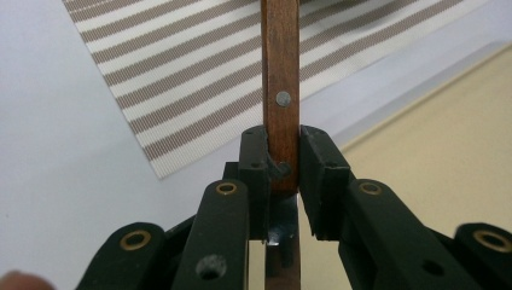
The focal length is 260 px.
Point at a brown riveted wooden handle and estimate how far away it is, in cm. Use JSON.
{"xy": [283, 62], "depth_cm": 9.8}
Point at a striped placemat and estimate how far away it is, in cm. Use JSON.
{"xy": [175, 48], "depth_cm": 21.4}
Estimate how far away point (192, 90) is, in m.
0.204
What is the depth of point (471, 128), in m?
0.220
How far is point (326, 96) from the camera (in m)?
0.217
